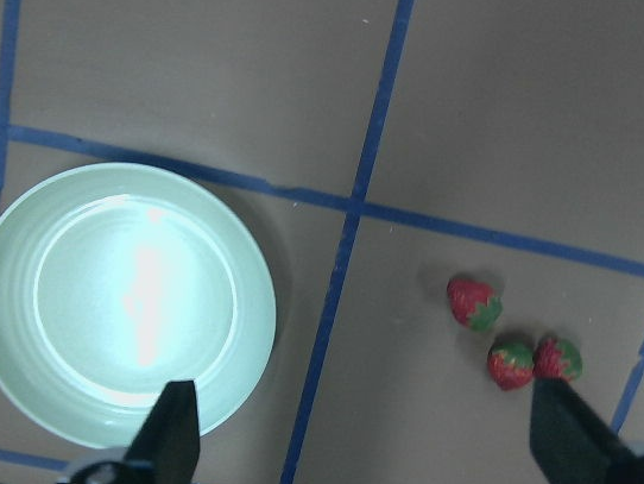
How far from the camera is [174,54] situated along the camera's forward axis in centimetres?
35.7

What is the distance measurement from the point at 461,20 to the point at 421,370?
242 millimetres

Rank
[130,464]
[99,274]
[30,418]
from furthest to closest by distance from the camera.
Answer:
1. [30,418]
2. [99,274]
3. [130,464]

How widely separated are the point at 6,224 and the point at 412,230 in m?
0.27

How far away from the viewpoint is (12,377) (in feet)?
1.23

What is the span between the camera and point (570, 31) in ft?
1.19

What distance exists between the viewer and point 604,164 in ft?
1.25

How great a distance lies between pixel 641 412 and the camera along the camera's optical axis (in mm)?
423

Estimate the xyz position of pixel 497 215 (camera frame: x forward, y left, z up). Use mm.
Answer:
(386, -122, 18)

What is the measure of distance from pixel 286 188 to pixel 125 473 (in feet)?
0.94

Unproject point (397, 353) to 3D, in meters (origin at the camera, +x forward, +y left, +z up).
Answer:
(0.405, -0.055, -0.082)

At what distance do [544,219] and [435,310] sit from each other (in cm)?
9.9

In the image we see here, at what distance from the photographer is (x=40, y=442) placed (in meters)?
0.41

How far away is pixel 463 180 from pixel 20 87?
0.30 m

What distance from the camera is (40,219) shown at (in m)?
0.36

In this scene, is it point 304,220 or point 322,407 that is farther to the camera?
point 322,407

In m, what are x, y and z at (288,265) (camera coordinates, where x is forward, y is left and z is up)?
(0.388, 0.024, -0.017)

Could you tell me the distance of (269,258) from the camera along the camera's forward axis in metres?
0.39

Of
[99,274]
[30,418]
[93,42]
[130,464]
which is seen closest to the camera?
[130,464]

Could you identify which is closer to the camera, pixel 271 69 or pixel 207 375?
pixel 271 69

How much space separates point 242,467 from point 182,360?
0.332 feet

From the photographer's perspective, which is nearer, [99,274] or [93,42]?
[93,42]

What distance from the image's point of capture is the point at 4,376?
0.37 meters
